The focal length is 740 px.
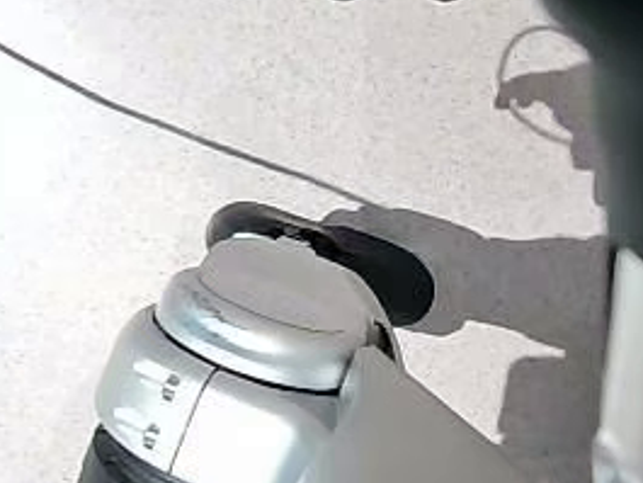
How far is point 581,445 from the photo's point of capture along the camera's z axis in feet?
2.178

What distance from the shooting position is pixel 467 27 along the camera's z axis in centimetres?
63.2

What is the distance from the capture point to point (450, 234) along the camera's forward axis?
0.640m

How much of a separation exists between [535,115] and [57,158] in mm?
400

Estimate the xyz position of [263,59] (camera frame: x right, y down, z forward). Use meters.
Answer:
(-0.047, -0.150, 0.604)

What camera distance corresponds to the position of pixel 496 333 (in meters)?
0.651

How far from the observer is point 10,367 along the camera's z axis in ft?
1.969

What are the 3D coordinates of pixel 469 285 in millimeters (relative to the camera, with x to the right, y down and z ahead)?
(131, 37, 646)

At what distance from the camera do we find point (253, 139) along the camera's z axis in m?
0.609

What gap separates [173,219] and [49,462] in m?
0.207

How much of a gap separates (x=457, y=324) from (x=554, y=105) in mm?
213

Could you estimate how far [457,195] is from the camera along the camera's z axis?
25.14 inches

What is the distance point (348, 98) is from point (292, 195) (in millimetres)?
94

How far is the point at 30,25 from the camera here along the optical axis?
0.585 m

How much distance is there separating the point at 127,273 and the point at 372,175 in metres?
0.213

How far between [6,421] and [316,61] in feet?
1.211

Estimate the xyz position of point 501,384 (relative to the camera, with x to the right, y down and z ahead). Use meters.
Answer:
(0.159, 0.125, 0.654)

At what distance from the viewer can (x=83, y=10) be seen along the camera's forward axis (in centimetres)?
58.7
